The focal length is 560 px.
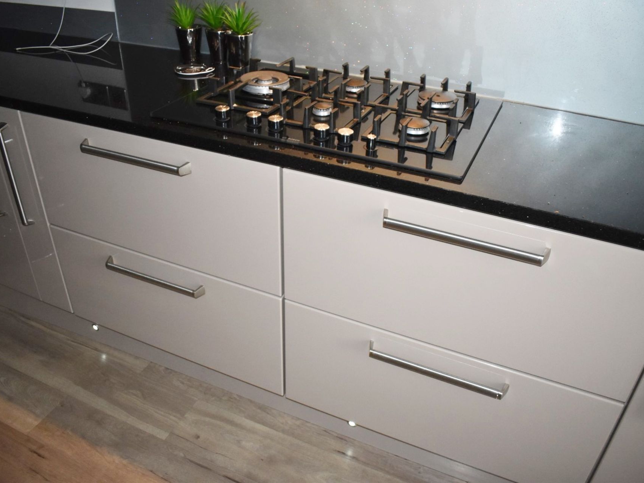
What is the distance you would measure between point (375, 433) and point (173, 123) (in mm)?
1009

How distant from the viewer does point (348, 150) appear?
1.18 metres

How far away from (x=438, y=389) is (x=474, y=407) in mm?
90

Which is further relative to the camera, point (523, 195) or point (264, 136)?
point (264, 136)

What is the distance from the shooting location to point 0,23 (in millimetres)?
2119

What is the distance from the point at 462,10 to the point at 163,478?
1.49m

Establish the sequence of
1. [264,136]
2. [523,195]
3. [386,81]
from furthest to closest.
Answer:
[386,81]
[264,136]
[523,195]

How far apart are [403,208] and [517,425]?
0.58 metres

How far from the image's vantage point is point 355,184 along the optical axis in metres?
1.16

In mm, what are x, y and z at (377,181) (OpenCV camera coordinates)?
(111, -121, 1121)

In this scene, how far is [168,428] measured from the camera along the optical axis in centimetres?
167

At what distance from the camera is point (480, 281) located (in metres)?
1.14

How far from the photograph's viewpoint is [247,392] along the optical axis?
1750mm

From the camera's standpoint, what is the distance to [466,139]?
1272 mm

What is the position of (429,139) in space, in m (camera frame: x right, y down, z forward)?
(0.23, -0.22, 1.18)

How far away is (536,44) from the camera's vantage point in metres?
1.43

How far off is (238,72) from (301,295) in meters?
0.71

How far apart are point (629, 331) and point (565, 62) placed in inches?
28.8

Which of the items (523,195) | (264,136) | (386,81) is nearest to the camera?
(523,195)

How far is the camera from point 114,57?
6.01ft

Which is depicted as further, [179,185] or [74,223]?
[74,223]

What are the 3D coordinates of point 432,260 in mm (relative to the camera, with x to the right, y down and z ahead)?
(232, 41, 1166)

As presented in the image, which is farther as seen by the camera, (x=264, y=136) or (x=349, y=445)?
(x=349, y=445)
